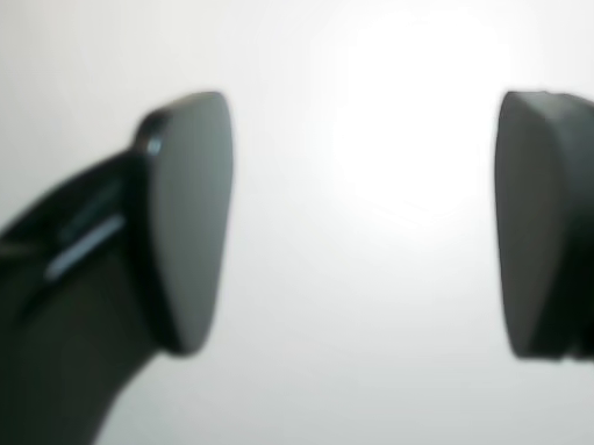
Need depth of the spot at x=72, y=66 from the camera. About 294 millimeters
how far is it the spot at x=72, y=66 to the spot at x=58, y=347 About 245 millimeters
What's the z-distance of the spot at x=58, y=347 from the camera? About 76 millimeters
